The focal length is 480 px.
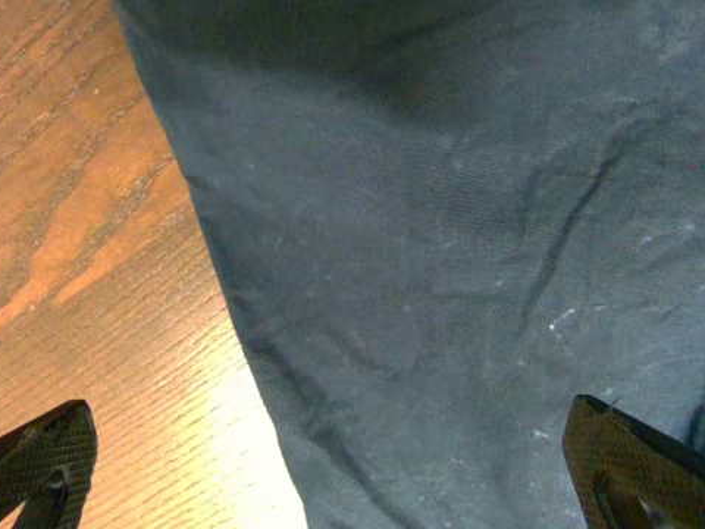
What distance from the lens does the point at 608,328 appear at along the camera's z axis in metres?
0.18

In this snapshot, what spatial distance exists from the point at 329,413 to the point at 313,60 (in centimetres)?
15.1

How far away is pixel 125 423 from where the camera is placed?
22.1 cm

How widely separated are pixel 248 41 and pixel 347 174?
0.06 meters

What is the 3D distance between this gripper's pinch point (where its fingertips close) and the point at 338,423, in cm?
13.3

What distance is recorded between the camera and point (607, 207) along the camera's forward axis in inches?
6.60

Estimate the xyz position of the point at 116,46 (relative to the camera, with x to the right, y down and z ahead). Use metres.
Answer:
(-0.091, -0.084, 0.177)

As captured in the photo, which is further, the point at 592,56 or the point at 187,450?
the point at 187,450

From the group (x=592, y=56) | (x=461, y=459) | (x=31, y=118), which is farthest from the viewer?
(x=461, y=459)

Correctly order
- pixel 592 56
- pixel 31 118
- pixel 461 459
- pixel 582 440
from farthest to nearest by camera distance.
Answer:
pixel 461 459, pixel 31 118, pixel 592 56, pixel 582 440

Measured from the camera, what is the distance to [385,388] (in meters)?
0.22

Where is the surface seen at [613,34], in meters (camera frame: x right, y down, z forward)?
(0.080, -0.071, 0.149)

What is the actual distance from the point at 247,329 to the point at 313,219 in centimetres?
5.8

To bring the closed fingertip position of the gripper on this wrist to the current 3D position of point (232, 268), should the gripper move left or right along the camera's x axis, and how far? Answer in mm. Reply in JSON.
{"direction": "left", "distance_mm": 46}

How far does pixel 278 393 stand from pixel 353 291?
6.1cm

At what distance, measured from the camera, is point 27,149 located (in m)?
0.19

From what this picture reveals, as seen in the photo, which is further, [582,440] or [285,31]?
[285,31]

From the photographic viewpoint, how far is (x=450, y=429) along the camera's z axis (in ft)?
0.72

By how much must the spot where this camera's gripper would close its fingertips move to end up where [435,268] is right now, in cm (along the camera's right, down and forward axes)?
(3.8, -3.3, 9.6)

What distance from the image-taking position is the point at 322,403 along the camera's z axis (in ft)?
0.72

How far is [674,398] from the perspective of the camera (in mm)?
191

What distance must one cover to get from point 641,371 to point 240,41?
0.641 ft

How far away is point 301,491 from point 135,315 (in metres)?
0.12

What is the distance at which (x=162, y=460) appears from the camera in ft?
0.74

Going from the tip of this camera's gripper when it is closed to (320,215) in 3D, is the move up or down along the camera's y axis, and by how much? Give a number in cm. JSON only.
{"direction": "up", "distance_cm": 5.4}

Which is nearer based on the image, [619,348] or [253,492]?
[619,348]

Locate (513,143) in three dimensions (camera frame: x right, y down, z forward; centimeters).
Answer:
(5.5, -4.2, 16.7)
